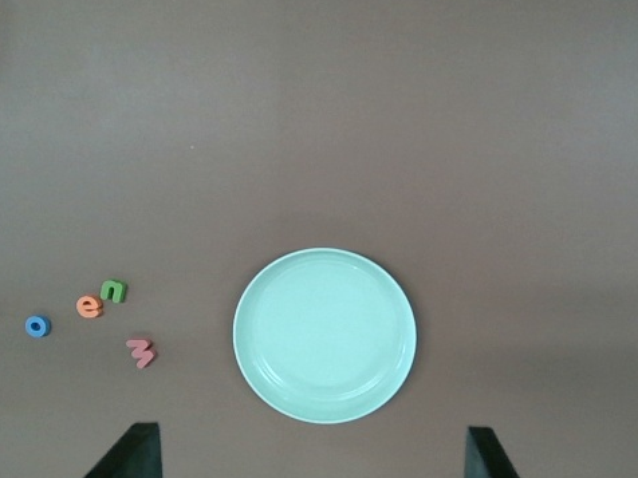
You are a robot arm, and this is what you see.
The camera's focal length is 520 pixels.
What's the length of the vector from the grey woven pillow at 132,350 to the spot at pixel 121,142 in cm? There isn't a grey woven pillow in this view.
Check whether the distance from the camera to the spot at pixel 452,423 is below 30 centimeters. No.
Is distance camera to the empty green plate smaller than 40 centimeters? No.
Tell me the distance from the camera to the spot at pixel 507,103. (Unit: cm) The camera's distance to the spot at pixel 507,103 comes out to 52.8 centimeters.
